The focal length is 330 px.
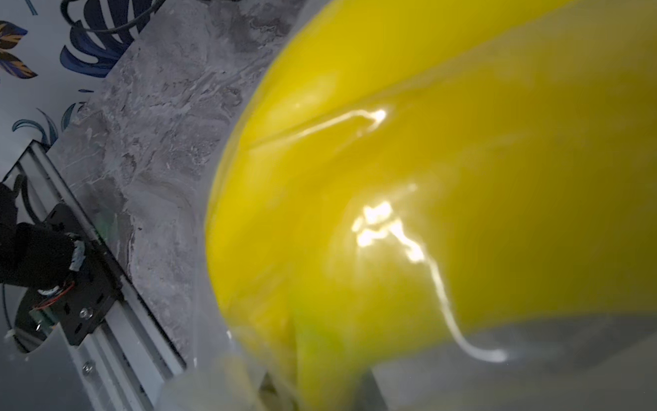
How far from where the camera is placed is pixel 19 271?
34.4 centimetres

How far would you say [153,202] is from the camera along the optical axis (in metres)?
0.405

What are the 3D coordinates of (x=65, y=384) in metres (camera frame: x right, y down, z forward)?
(-0.277, 0.175, 0.351)

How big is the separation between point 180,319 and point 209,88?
28.0 centimetres

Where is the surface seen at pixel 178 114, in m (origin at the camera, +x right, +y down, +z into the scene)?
(-0.208, -0.118, 0.450)

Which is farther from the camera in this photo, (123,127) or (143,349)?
(123,127)

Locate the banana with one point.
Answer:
(503, 155)

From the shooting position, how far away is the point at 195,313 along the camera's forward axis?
1.052ft

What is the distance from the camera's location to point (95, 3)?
0.561 metres

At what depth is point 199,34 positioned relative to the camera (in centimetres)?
50.5

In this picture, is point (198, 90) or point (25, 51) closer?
point (198, 90)

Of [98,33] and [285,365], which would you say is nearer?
[285,365]

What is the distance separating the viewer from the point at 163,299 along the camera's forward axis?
34.8cm

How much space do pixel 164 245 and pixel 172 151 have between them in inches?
4.78

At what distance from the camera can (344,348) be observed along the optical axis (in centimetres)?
8.5

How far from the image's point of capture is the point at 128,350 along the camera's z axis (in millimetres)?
339

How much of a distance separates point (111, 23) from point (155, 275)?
0.495 metres

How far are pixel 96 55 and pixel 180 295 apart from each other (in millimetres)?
509
